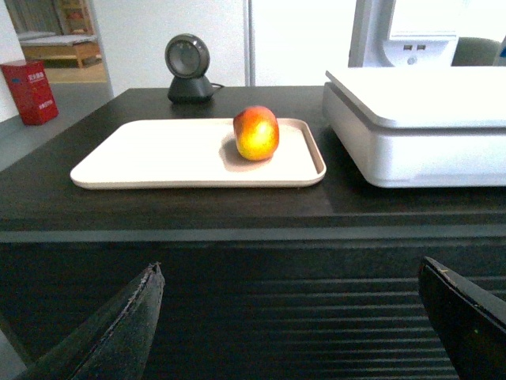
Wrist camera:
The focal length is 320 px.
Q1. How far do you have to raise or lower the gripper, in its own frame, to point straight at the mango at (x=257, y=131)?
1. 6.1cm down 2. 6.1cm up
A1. 1

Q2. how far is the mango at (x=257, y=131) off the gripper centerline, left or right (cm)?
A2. 1.0cm to the left

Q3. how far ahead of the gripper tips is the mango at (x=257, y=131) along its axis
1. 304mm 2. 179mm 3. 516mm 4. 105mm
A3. 1

